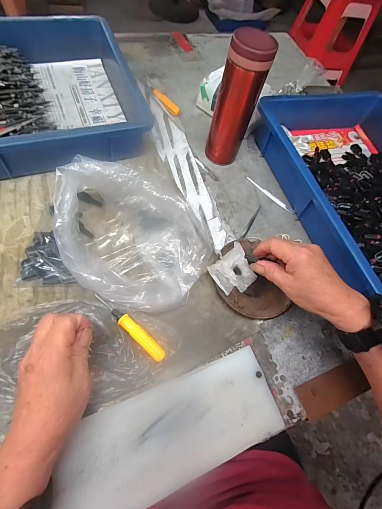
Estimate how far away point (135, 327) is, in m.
0.33
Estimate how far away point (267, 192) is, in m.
0.49
